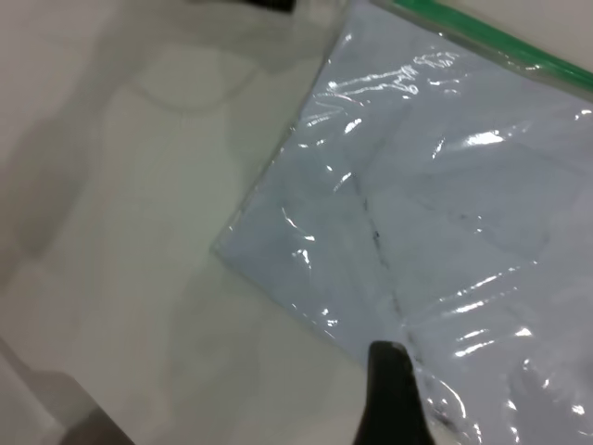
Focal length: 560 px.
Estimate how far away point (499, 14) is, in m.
0.376
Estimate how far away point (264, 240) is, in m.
0.415
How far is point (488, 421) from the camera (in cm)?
32.6
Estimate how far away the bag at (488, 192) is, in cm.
34.8
